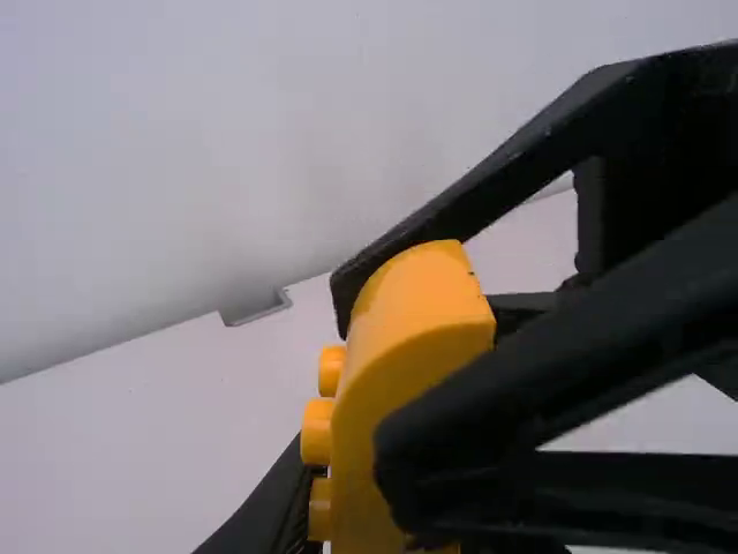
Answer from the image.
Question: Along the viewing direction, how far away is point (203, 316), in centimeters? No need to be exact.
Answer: Point (203, 316) sits about 43 cm away.

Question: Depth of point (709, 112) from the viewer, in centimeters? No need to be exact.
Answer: It's about 9 cm away.

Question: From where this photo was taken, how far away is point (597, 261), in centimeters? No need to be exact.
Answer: Around 10 cm.

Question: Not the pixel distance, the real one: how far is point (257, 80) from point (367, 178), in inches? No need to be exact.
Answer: 6 in

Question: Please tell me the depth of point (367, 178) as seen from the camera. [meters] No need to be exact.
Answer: Estimated at 0.47 m.

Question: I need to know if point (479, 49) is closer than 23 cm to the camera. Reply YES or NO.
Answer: NO.

